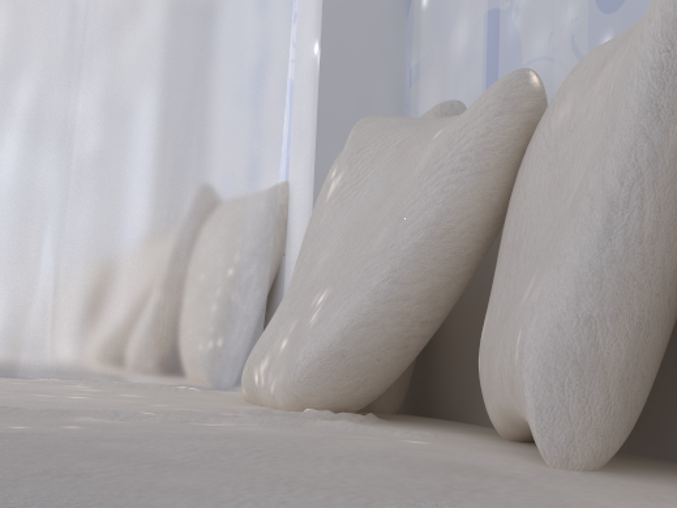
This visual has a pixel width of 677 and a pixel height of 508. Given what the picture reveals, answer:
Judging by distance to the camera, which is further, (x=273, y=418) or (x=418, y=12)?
(x=418, y=12)

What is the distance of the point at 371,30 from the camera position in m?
2.56

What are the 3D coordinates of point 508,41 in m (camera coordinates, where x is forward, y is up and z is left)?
(2.10, 0.38, -0.31)

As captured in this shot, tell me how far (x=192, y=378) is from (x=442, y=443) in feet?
4.92

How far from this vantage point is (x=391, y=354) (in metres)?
1.41

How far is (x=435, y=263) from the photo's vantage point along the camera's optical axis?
1394mm

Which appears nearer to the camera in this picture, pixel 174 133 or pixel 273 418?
pixel 273 418

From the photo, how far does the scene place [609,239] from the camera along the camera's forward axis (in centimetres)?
95

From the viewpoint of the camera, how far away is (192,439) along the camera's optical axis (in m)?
0.90

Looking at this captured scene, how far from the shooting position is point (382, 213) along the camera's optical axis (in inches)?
60.8

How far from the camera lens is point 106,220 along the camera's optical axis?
2.43 m

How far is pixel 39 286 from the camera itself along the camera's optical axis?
2.37m

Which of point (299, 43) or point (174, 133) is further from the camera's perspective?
point (299, 43)

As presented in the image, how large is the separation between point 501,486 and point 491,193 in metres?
0.69

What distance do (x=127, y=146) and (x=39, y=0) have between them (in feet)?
1.21

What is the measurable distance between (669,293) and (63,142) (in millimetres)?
1685

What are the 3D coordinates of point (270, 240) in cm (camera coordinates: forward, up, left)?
(252, 3, 15)

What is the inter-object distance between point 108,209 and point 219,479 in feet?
5.92

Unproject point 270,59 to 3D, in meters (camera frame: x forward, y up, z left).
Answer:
(2.55, 0.43, 0.15)

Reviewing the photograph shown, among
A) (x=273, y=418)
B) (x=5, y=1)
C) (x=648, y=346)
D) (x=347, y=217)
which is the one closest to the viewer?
(x=648, y=346)

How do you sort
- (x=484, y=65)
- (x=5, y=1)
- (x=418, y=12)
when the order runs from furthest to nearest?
(x=418, y=12) > (x=5, y=1) > (x=484, y=65)

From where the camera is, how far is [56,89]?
2398mm

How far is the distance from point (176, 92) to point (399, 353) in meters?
1.23
